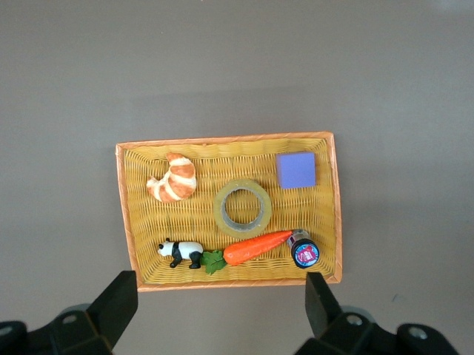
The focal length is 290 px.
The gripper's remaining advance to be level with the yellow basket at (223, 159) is 41.9 centimeters.
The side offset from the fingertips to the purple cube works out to 10.9 centimeters to the right.
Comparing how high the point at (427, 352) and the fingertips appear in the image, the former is lower.
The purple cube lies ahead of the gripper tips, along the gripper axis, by 35.3 centimeters.
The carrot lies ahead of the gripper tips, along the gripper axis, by 39.1 centimeters.
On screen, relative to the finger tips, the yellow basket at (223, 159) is higher.
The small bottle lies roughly 36.8 centimeters from the fingertips.
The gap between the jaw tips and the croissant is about 38.7 centimeters.
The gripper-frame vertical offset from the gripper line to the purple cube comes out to 5.6 centimeters up.
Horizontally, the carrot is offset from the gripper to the right.
